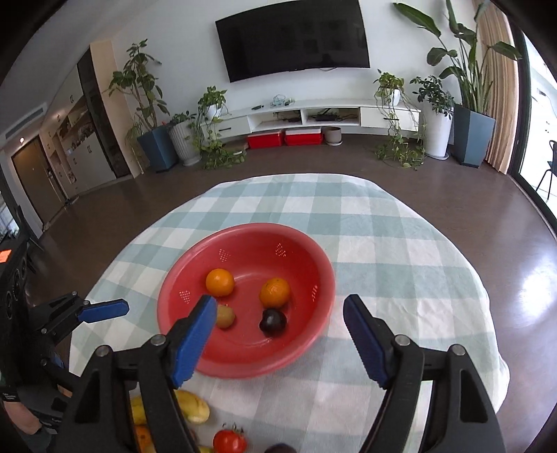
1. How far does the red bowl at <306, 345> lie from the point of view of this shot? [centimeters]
15.3 centimeters.
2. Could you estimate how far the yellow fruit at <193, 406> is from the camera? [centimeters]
13.9 centimeters.
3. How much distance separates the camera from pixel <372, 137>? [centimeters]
181.5 centimeters.
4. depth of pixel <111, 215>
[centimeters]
174.2 centimeters.
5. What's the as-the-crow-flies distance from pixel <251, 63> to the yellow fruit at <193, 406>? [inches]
88.4 inches.
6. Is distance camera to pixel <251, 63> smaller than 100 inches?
Yes.
